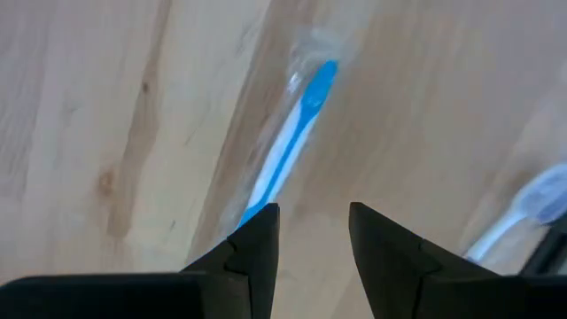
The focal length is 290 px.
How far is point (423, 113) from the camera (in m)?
0.14
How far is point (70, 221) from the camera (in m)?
0.16
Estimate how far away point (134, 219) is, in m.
0.16
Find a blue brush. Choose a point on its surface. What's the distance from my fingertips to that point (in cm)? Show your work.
Where the fingertips would meet: pixel (312, 212), depth ≈ 11.0 cm
Blue brush: pixel (288, 141), depth ≈ 14.6 cm
Forward = object depth − fingertip depth = 14.6 − 11.0 = 3.6 cm
Right of the fingertips ≈ -0.9 cm
Down from the fingertips ≈ -3.0 cm
Straight-line distance = √(forward² + right² + down²) = √(3.6² + (-0.9)² + (-3.0)²) = 4.8 cm
